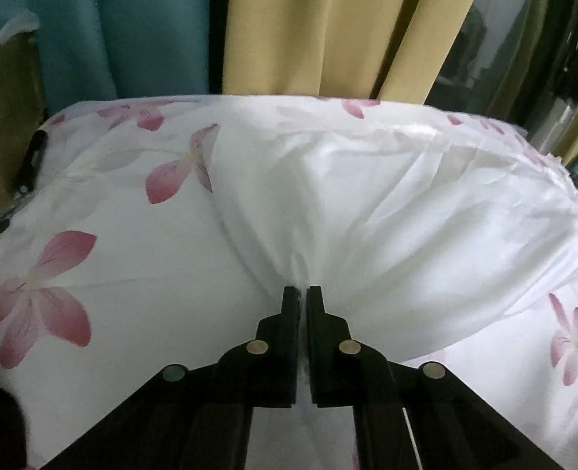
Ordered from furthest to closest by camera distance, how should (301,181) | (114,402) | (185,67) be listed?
(185,67), (301,181), (114,402)

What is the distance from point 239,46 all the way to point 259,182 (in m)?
0.170

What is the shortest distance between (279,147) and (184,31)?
167 mm

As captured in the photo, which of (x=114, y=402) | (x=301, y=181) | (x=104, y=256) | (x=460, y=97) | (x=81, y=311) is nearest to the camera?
(x=114, y=402)

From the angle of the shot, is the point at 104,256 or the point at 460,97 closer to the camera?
the point at 104,256

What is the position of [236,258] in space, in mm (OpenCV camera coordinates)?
(-30, 14, 154)

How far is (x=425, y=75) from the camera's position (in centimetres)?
31.5

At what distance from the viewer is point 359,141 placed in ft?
0.856

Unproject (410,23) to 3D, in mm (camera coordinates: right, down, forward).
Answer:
(153, -269, 240)

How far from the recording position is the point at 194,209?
6.81 inches

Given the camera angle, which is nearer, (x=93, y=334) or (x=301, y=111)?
(x=93, y=334)

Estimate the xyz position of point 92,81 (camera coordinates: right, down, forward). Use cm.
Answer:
(-22.5, -16.7, 20.6)

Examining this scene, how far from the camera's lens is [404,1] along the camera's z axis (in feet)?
0.738

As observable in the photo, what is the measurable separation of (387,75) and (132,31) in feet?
1.098

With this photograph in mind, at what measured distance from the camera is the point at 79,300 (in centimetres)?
11.6

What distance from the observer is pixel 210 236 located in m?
0.161

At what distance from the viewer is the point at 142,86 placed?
9.44 inches

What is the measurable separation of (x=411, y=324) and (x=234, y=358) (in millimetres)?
111

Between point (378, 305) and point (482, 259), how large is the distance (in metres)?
0.108

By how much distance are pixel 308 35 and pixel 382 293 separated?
266mm

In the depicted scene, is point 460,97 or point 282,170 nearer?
point 282,170

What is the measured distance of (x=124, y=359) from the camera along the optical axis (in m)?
0.104

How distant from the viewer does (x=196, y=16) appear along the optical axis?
0.197 meters
